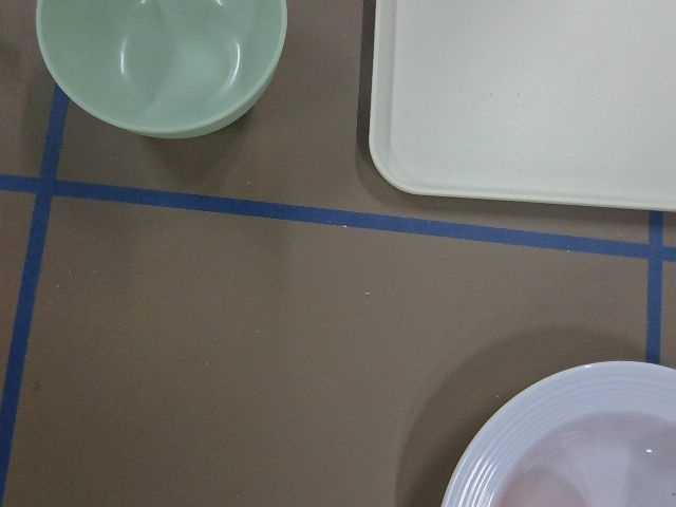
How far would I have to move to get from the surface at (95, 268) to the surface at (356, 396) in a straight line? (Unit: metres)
Close to 0.181 metres.
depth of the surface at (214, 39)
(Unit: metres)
It's roughly 0.310 metres from the lens.
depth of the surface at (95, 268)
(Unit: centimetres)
Somewhere near 30.5 centimetres.
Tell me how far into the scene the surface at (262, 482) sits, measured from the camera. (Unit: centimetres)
Roughly 29.8 centimetres.
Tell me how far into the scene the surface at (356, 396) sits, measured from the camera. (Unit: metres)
About 0.305 metres.
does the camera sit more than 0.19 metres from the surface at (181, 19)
Yes.
